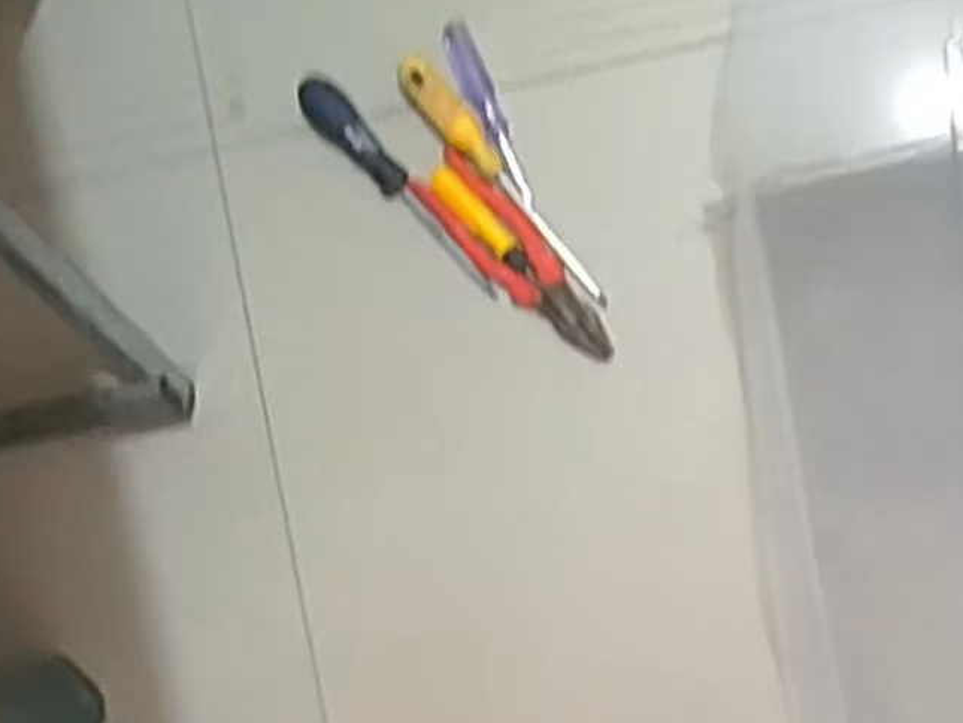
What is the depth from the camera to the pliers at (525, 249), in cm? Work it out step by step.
Opposite edges: (430, 171), (613, 354)
Real size across the line of sight ≈ 19.3 cm
Apparent size = √((613 − 430)² + (354 − 171)²) = 259 px
Focal length ≈ 1190 px
Distance from the camera = focal length × real size / apparent size = 1190 × 19.3 / 259 = 88.7 cm
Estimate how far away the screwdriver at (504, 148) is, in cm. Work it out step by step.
Opposite edges: (456, 19), (599, 308)
Real size across the line of sight ≈ 24.0 cm
Apparent size = √((599 − 456)² + (308 − 19)²) = 322 px
Distance from the camera = focal length × real size / apparent size = 1190 × 24.0 / 322 = 88.7 cm
